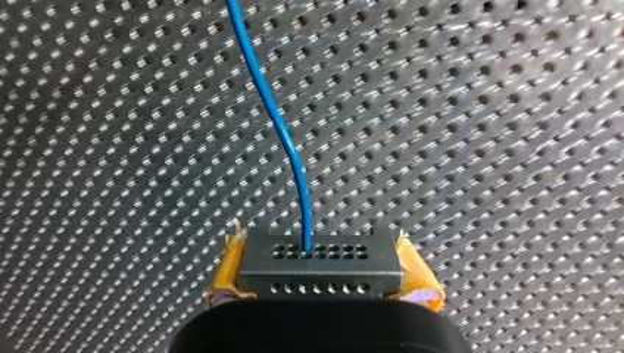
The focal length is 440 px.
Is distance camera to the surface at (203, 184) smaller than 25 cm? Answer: no
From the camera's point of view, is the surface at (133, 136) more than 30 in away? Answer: no
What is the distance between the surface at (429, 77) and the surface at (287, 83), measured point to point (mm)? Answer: Just about 99 mm.
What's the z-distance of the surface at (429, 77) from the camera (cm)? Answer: Around 30.4 cm.
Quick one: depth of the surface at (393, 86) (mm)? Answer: About 310 mm.
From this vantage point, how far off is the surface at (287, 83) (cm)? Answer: 32.0 cm from the camera.
